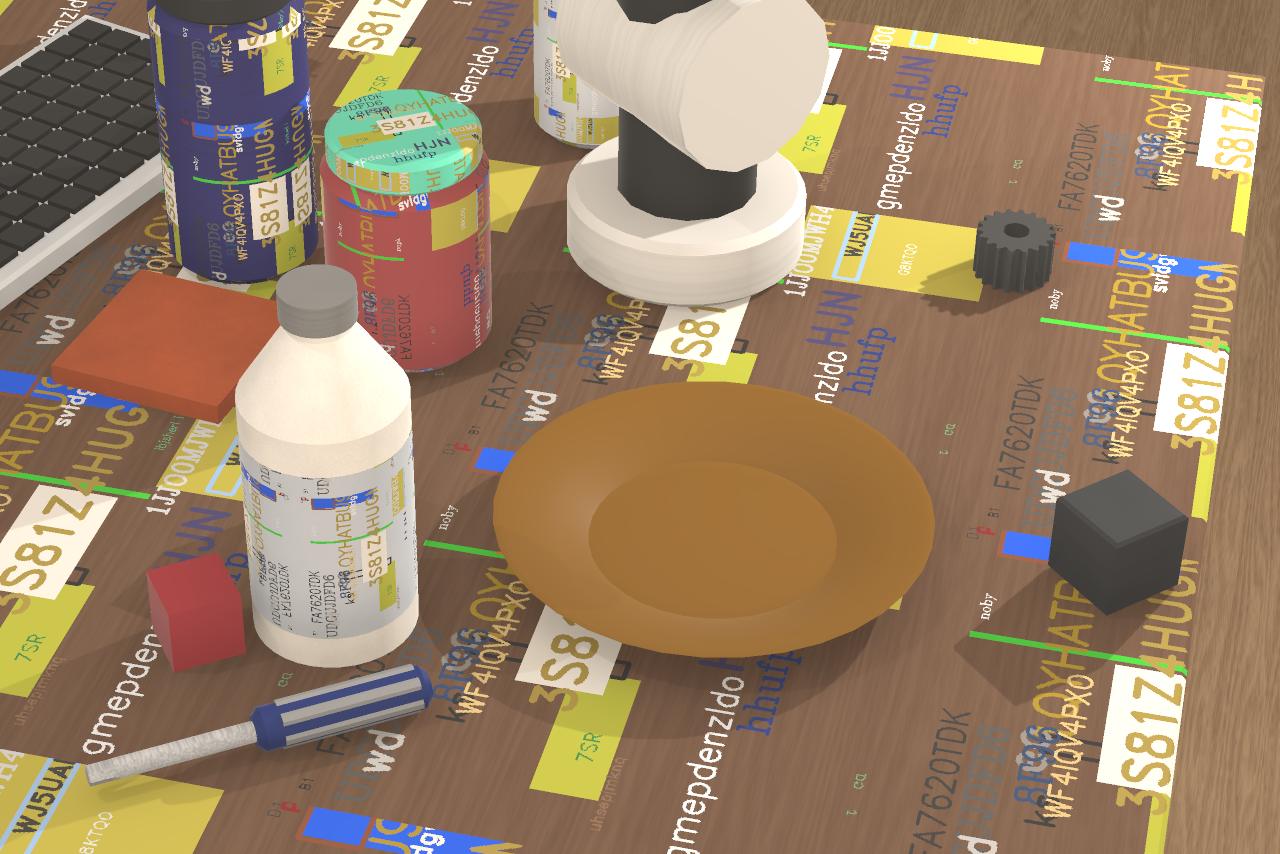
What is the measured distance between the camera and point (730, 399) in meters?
1.265

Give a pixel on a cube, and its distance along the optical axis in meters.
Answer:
[196,612], 1.128 meters

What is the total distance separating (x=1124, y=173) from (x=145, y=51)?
505 millimetres

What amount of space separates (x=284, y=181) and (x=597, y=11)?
164mm

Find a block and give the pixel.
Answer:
(1117, 541)

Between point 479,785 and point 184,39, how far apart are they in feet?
1.259

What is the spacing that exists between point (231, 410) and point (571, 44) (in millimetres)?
230

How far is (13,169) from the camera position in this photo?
4.604 feet

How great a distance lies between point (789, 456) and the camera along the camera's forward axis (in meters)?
1.246

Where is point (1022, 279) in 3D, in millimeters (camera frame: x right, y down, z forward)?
(179, -69, 1358)

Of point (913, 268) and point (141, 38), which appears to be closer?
point (913, 268)

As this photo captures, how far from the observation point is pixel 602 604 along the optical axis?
3.806 feet

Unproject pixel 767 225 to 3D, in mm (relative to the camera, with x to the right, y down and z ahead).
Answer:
(59, -93, 1342)

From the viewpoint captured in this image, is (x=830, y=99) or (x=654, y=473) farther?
(x=830, y=99)

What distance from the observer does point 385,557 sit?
1.123 meters

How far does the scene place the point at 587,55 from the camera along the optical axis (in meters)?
1.319

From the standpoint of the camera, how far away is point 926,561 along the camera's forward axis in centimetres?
117.5

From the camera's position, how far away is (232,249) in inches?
52.72

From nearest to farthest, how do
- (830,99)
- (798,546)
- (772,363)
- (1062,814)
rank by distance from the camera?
(1062,814)
(798,546)
(772,363)
(830,99)
